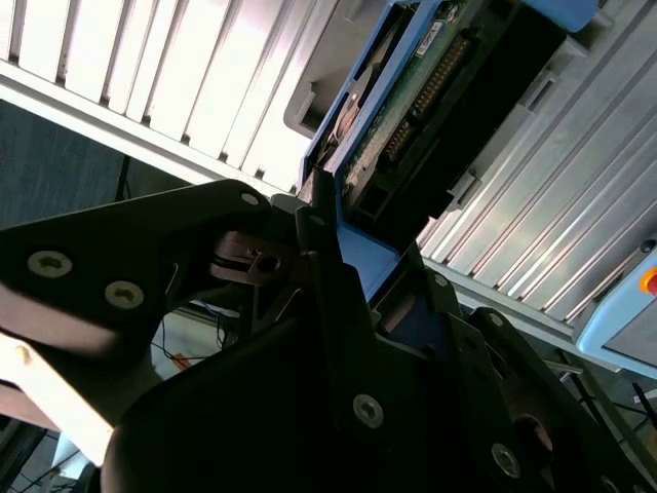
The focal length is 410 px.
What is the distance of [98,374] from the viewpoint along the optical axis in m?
0.066

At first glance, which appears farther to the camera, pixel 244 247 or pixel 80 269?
pixel 244 247

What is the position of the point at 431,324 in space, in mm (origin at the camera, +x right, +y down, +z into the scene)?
(27, 21, 106)

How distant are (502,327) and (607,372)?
6.604 feet

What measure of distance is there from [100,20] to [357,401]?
40.6cm

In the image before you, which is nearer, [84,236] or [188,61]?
[84,236]

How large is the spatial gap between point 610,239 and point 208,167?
461 millimetres

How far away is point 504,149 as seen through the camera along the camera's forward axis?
16.19 inches

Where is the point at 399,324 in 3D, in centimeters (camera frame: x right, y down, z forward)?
(2.2, 2.4, 12.3)

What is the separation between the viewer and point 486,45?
11.1cm

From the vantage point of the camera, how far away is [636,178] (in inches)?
16.97

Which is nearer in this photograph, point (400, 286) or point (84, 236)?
point (84, 236)

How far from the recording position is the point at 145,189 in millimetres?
1287

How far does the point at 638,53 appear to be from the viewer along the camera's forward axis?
14.54 inches

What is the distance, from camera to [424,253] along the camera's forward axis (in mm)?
471

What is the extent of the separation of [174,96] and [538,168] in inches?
14.66

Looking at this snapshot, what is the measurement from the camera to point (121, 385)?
0.066 m

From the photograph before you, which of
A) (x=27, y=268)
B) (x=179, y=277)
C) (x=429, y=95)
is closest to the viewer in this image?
(x=27, y=268)

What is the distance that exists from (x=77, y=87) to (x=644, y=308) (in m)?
0.653

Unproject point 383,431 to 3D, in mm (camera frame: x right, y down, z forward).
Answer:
(9, 30, 64)

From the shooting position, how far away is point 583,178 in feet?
1.411

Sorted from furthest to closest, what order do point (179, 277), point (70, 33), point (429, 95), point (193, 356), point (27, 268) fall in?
point (193, 356) > point (70, 33) > point (429, 95) > point (179, 277) > point (27, 268)

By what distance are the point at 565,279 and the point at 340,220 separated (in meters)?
0.468
